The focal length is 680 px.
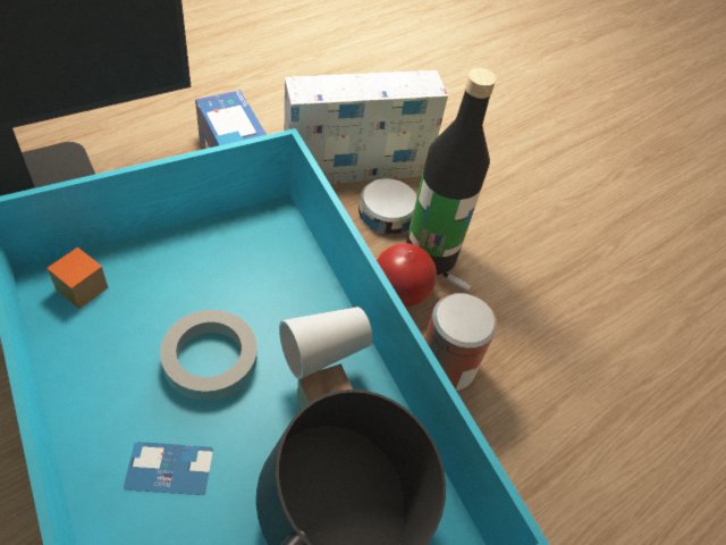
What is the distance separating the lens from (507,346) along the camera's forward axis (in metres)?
0.89

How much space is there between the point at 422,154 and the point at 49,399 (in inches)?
23.78

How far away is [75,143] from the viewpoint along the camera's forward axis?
40.06 inches

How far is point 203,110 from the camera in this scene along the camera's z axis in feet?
3.26

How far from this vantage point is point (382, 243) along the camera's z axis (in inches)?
38.39

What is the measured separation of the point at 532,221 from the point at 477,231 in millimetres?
92

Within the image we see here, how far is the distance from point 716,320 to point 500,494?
48.7cm

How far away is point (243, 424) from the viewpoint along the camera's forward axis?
2.565 ft

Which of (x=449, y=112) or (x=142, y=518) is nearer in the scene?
(x=142, y=518)

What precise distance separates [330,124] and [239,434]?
0.43m

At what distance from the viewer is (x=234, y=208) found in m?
0.98

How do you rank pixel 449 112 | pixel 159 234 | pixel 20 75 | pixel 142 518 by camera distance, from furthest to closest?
pixel 449 112 > pixel 159 234 > pixel 20 75 > pixel 142 518

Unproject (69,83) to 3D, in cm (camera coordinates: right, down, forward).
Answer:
(-36.6, -23.6, 85.5)

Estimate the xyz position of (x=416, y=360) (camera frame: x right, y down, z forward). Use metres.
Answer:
(0.059, 0.097, 0.753)

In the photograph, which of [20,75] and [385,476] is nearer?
[385,476]

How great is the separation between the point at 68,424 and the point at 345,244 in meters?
0.38

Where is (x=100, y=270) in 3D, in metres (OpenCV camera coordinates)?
(-0.323, -0.002, 0.843)

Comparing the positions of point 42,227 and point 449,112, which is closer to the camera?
point 42,227

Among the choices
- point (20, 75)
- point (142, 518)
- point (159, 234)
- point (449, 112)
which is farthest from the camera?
point (449, 112)

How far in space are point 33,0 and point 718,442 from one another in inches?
37.47

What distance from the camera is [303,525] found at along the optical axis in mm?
691

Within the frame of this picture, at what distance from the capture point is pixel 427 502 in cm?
68.9

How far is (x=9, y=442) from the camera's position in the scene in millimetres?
743
